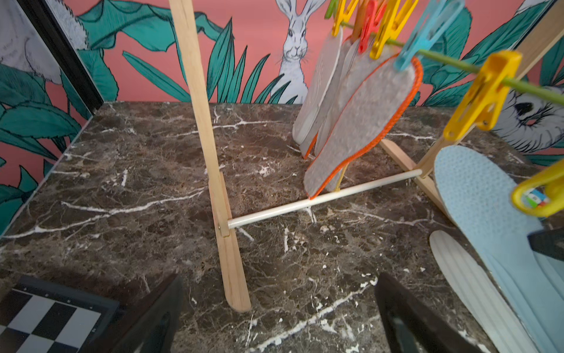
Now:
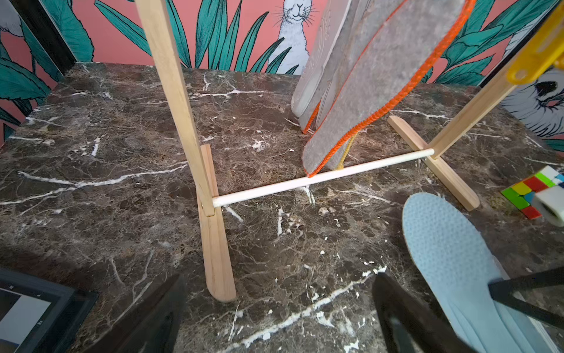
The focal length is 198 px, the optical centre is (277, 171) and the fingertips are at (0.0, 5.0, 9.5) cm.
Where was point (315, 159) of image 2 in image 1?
[315, 184]
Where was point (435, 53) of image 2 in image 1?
[398, 112]
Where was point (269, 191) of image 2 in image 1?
[276, 213]
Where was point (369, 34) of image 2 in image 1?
[353, 87]
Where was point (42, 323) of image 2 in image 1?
[95, 330]
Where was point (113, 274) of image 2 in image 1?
[145, 290]
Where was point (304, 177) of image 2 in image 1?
[306, 199]
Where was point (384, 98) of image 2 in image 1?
[366, 140]
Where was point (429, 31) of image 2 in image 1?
[393, 95]
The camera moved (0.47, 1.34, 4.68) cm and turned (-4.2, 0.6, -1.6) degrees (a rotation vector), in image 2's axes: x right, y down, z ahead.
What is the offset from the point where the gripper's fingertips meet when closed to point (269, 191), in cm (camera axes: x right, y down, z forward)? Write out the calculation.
In image 1: (276, 213)
Lens distortion: small
Corrected for the turn = (276, 213) rotated by (4.2, -0.6, 1.6) degrees = (273, 198)
Shift in y = 198 − 191 = 7 px, too small to triangulate
Depth by eye ≈ 29.0 cm
Right of the camera = (x − centre x) × depth ÷ focal length = (269 − 277) × 29.0 ÷ 198 = -1.2 cm
Down from the camera = (y − centre y) × depth ÷ focal length = (191 − 171) × 29.0 ÷ 198 = 2.9 cm
Offset = (right, down, depth) − fingertips = (-1.2, 2.9, 29.0) − (0.0, 5.0, 9.5) = (-1.2, -2.1, 19.5) cm
Between the fingers? no
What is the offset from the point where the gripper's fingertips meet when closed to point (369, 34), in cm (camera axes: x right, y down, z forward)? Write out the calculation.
In image 1: (353, 87)
Lens distortion: small
Corrected for the turn = (353, 87) rotated by (4.2, -0.6, 1.6) degrees = (356, 72)
Shift in y = 72 − 34 = 38 px
Pixels from centre = 72 − 171 = -99 px
Depth = (focal length × move down − pixels from centre × move ahead) ÷ shift = (198 × 1.34 − (-99) × 4.68) ÷ 38 = (265.32 − (-463.32)) ÷ 38 = 728.64 ÷ 38 = 19.2 cm
Right of the camera ≈ 9.0 cm
Down from the camera ≈ -12.4 cm
Offset = (right, down, depth) − fingertips = (9.0, -12.4, 19.2) − (0.0, 5.0, 9.5) = (9.0, -17.4, 9.7) cm
Between the fingers? no
